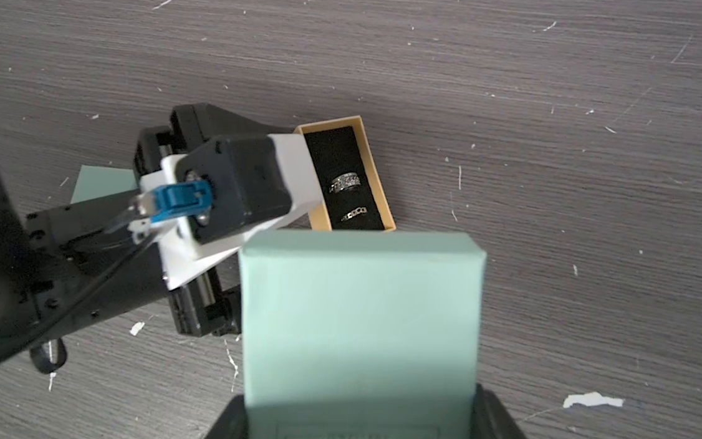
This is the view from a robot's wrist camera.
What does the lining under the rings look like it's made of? It looks like soft black foam or padding.
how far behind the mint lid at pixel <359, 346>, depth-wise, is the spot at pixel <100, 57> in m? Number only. 0.308
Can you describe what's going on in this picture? A black and white robot arm reaches over a dark wood-look surface near an open box holding two silver-colored rings, while a pale mint-green box-like object fills the foreground.
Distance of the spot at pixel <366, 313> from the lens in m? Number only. 0.084
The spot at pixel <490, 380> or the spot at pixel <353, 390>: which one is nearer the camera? spot at pixel <353, 390>
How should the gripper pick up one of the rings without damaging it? Pinch it gently by the band and lift it slowly out of the dark padding.
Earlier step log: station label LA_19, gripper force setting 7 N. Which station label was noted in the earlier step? LA_19
